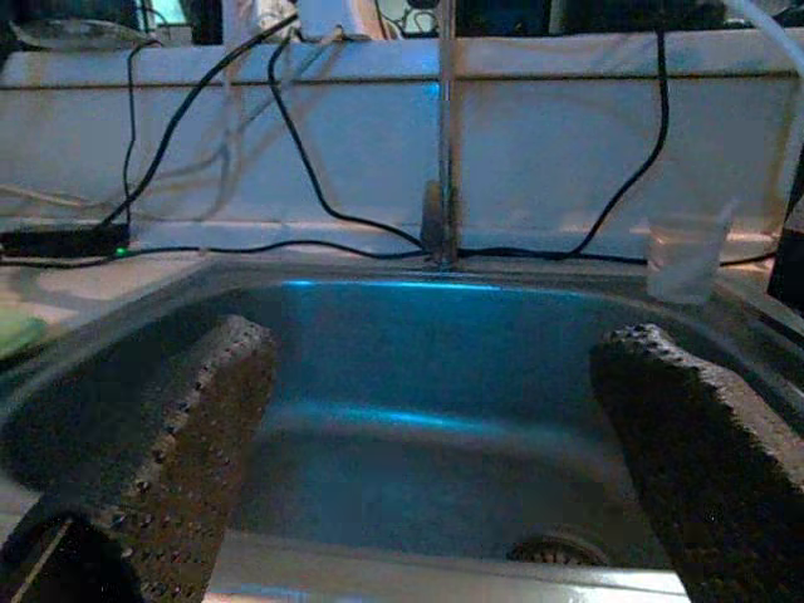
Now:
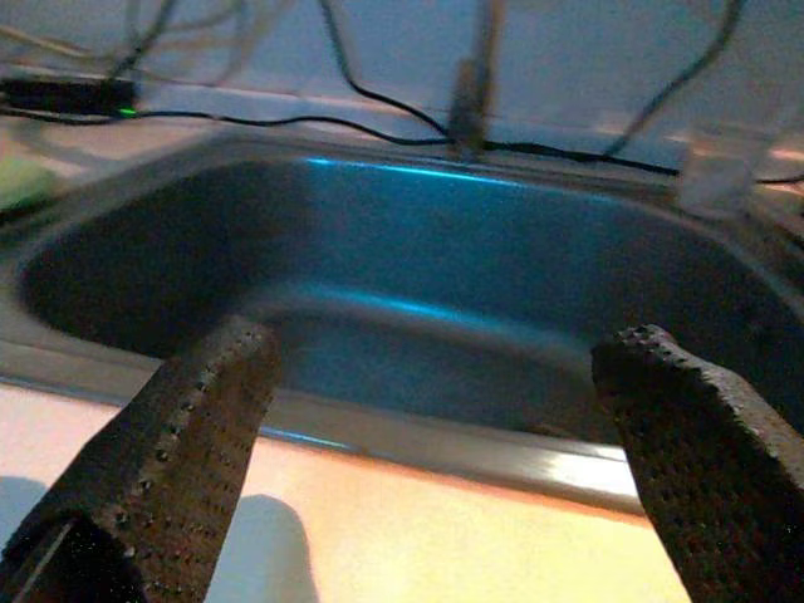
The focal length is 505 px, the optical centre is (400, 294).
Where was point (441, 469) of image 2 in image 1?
out of view
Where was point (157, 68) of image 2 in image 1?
[149, 209]
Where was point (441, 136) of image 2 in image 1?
[417, 248]
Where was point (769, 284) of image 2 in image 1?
[747, 365]
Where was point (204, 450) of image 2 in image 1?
on the gripper
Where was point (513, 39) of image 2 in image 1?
[473, 158]
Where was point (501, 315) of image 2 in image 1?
[495, 417]
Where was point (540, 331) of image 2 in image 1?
[536, 429]
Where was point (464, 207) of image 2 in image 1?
[445, 314]
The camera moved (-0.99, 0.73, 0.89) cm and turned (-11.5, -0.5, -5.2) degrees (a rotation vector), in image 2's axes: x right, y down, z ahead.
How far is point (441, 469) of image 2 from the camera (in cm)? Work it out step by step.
Same point in image 1: out of view, so can't triangulate
Depth ≈ 16.2 cm
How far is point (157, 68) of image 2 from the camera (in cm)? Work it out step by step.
Same point in image 1: (149, 209)
Lens distortion: small
Without the rotation = (149, 209) rotated by (11.5, 0.5, 5.2) degrees = (153, 76)
Disparity in y = 76 - 68 = 8 px, too small to triangulate
Depth ≈ 58.7 cm
